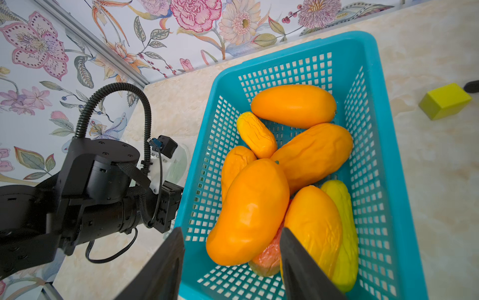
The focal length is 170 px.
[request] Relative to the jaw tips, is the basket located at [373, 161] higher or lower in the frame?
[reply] Higher
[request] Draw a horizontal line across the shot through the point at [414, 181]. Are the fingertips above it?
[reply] No
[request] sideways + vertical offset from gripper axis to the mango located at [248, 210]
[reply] Right by 1.6 cm; down by 6.7 cm
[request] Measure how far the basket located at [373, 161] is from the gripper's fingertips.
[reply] 18.3 cm
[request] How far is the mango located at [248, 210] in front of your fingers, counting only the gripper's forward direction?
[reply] 8.3 cm
